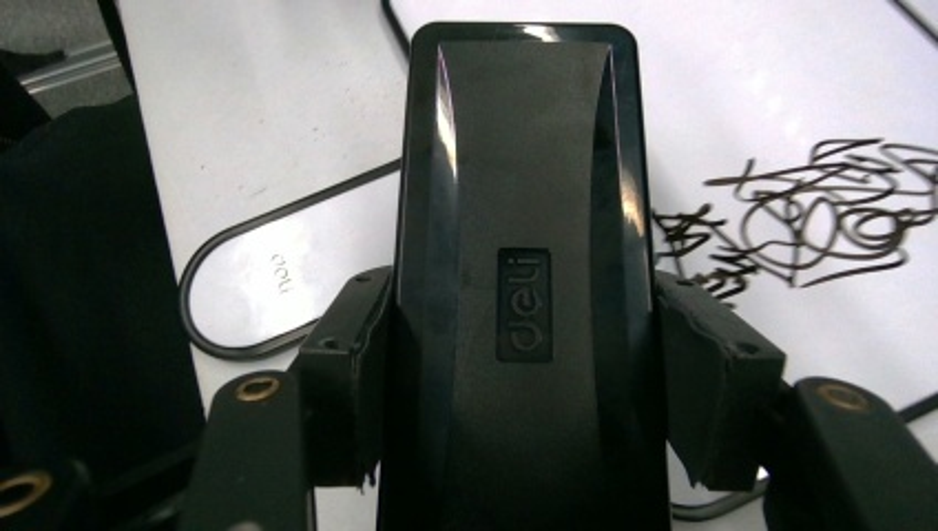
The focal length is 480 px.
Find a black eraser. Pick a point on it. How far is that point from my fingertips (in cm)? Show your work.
Where the fingertips would meet: at (506, 293), depth ~ 11.2 cm
Black eraser: at (520, 277), depth ~ 7.7 cm
Ahead = object depth - fingertip depth = 7.7 - 11.2 = -3.5 cm
Right of the fingertips ~ 0.0 cm
Down from the fingertips ~ -0.5 cm
Straight-line distance = sqrt(ahead**2 + right**2 + down**2) = sqrt((-3.5)**2 + 0.0**2 + (-0.5)**2) = 3.5 cm
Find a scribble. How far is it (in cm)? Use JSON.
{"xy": [819, 222], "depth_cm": 13.7}
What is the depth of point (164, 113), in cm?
17.0
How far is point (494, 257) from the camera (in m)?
0.08
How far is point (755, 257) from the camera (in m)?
0.13
